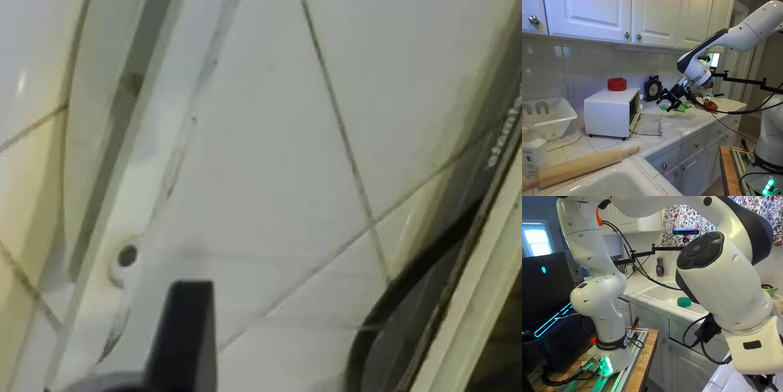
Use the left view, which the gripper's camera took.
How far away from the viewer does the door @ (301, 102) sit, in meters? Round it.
0.29 meters
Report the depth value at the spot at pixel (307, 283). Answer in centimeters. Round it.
33 centimeters
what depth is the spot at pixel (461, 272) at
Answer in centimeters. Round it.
35 centimeters
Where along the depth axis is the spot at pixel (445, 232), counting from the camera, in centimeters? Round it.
36 centimeters
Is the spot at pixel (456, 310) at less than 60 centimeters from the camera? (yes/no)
yes
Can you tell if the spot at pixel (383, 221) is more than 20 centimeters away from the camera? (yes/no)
yes
